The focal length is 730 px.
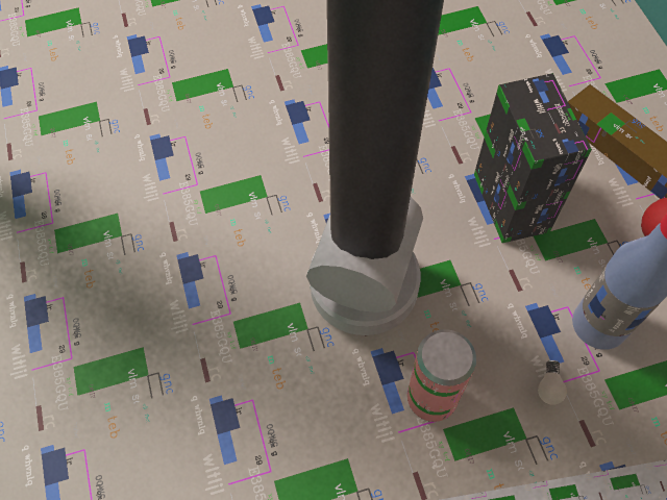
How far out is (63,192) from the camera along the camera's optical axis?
89.9cm

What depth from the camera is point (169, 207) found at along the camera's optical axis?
2.907ft

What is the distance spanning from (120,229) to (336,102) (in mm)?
452

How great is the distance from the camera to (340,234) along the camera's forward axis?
67.2cm

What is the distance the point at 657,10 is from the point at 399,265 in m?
0.996

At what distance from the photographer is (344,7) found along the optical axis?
42.3 cm

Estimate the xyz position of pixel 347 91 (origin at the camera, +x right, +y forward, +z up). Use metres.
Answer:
(0.009, 0.486, 0.106)

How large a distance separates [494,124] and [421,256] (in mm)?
171

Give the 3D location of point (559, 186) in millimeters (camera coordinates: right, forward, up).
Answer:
(235, 764, 66)

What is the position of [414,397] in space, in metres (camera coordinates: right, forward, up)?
(0.080, 0.724, -0.146)

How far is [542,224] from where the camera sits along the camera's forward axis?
83.5cm

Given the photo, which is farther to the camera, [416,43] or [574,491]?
[574,491]

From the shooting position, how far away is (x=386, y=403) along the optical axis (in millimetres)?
769

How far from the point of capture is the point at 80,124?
0.948 metres

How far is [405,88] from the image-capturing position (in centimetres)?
47.7

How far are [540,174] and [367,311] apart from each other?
8.93 inches

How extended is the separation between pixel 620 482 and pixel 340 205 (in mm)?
401

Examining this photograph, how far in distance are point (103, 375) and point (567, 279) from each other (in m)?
0.528

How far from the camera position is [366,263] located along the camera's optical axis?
68.8cm
